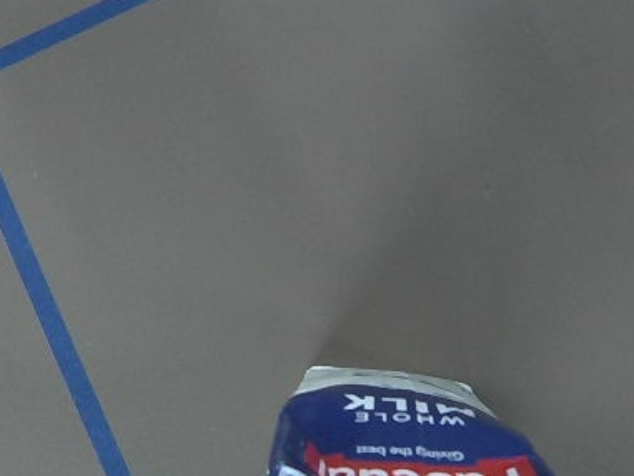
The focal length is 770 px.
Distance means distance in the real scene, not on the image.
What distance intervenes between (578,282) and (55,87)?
10.27 inches

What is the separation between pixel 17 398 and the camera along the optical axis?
35.9cm

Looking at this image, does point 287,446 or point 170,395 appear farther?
point 170,395

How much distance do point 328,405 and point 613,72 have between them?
230 millimetres

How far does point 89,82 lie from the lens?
0.370 metres

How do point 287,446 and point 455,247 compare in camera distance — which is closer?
point 287,446

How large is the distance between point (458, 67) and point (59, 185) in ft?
0.642

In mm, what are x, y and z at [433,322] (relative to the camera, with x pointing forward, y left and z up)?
(351, -53, -38)

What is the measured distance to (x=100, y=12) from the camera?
1.223 ft

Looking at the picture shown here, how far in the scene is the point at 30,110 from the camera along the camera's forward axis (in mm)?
370

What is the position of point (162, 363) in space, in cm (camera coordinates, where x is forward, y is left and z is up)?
(35.7, 7.0, -5.7)

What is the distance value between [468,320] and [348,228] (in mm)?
68

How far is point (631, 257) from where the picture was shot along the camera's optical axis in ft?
1.144

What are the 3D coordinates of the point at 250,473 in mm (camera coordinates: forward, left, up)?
(350, 30, -105)

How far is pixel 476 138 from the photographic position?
357 mm

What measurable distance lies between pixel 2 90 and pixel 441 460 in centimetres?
28.4

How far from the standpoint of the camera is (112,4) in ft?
1.223

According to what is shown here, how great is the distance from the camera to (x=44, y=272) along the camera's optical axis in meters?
0.363

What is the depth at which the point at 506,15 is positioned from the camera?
0.361 metres

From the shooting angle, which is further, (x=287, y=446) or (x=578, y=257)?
(x=578, y=257)

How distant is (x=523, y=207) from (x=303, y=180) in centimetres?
10.2
